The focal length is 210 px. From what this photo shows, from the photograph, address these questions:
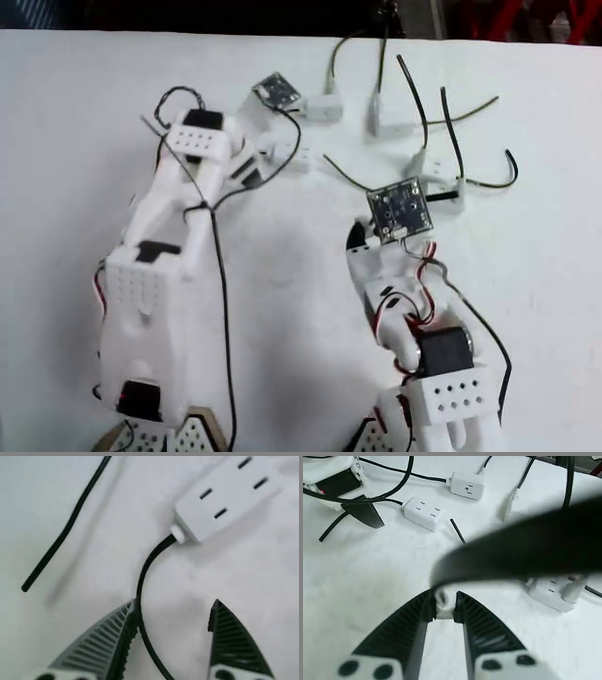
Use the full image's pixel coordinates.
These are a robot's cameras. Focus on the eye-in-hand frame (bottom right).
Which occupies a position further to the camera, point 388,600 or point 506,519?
point 506,519

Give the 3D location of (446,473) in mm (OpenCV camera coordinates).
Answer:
(-5, -146, 342)

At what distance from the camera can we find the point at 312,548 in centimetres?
26.3

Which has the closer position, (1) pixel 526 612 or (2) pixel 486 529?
(1) pixel 526 612

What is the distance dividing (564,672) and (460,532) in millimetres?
200

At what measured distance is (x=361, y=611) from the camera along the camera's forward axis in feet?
0.754

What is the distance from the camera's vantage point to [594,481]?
1.193 feet

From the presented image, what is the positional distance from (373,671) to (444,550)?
21.1cm

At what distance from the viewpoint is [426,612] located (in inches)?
4.49

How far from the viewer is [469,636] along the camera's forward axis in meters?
0.094

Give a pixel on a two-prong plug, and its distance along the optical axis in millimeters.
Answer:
(443, 605), 125 millimeters

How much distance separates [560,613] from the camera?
0.811 ft

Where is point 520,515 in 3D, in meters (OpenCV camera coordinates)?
(0.094, -0.067, 0.285)

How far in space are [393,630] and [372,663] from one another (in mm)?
21

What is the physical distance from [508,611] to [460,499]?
6.91 inches

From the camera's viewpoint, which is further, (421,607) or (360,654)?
(421,607)

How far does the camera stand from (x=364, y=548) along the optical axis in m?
0.266

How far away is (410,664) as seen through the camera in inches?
3.09
